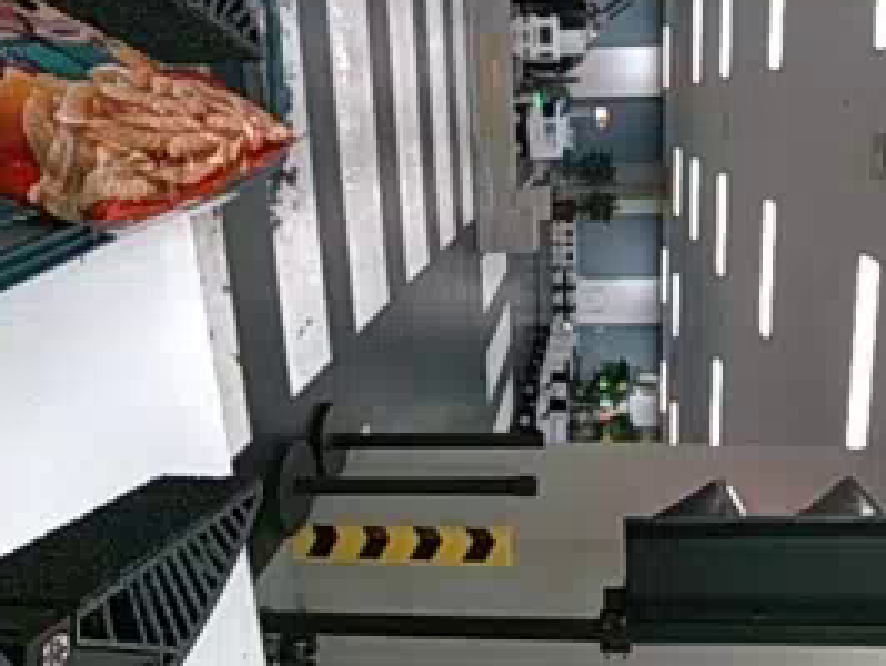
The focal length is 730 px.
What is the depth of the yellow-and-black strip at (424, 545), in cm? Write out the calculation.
Real span ≈ 77.5 cm
Opposite edges: (294, 543), (511, 547)
Apparent span = √((511 − 294)² + (547 − 543)²) = 217 px
Depth = focal length × real span / apparent span = 730 × 77.5 / 217 = 260.7 cm
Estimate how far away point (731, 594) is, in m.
1.725
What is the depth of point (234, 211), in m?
2.231
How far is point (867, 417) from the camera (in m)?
4.193
